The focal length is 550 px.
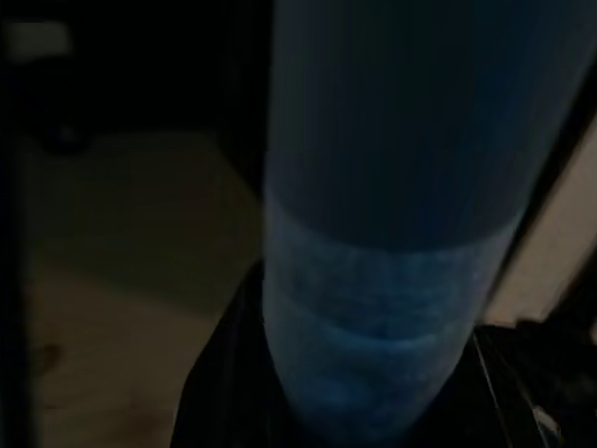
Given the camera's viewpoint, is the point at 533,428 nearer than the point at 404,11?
No

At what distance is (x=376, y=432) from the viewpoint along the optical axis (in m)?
0.066

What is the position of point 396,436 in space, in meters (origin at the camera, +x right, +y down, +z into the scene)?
(0.012, 0.027, 0.068)

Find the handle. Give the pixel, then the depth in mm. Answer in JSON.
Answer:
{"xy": [409, 150], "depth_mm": 50}

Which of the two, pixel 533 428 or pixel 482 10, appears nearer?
pixel 482 10

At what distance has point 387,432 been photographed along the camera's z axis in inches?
2.63

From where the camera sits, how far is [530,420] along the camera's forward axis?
6.6 centimetres

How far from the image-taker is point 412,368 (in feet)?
0.199

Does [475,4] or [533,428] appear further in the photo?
[533,428]

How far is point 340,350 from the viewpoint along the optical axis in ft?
0.191

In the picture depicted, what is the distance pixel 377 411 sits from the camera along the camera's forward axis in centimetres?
6.4

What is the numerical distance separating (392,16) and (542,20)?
0.014 meters

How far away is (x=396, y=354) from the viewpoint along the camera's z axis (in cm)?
5.9

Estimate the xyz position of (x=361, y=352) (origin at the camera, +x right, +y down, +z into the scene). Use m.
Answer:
(0.007, 0.014, 0.058)

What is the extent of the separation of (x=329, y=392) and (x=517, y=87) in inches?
1.50

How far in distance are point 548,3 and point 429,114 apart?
0.014 metres

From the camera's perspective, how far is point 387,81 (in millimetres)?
47
